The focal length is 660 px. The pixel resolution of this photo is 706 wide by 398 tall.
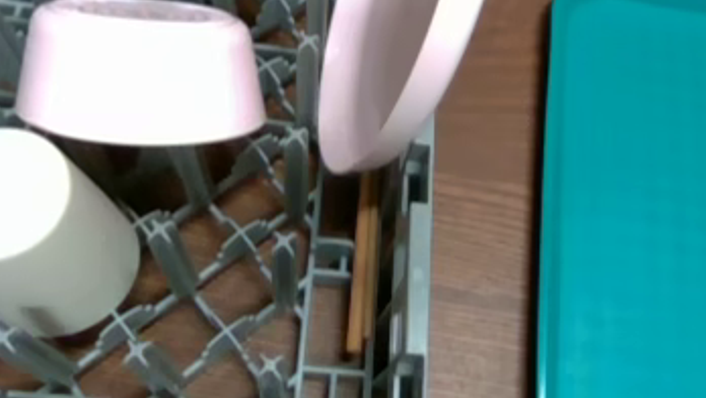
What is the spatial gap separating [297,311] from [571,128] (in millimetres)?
215

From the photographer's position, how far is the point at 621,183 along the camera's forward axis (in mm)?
413

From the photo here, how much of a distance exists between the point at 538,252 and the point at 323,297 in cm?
13.3

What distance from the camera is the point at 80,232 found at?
0.27 meters

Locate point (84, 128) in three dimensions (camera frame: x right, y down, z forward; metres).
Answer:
(-0.112, -0.029, 0.278)

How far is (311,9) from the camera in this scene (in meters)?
0.37

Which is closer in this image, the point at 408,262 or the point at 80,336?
the point at 408,262

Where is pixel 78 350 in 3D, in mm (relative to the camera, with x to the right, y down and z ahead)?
(-144, 79, 340)

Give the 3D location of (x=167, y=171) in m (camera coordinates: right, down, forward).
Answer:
(-0.107, -0.015, 0.385)

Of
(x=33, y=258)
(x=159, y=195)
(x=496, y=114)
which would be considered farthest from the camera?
(x=496, y=114)

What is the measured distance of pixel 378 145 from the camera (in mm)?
282

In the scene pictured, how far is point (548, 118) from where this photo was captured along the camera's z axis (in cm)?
41.1

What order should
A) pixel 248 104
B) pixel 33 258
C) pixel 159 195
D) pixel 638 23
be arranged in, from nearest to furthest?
pixel 33 258 < pixel 248 104 < pixel 159 195 < pixel 638 23

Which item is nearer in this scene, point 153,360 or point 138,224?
point 153,360

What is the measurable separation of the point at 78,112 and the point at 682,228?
34.6 centimetres

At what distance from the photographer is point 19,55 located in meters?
0.38

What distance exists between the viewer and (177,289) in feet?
1.08

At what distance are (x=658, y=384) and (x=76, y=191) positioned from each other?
0.32 metres

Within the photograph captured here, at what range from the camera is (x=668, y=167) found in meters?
0.42

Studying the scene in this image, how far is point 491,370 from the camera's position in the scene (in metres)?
0.36

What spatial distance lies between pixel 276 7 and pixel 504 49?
0.15 meters

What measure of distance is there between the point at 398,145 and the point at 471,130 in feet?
0.51
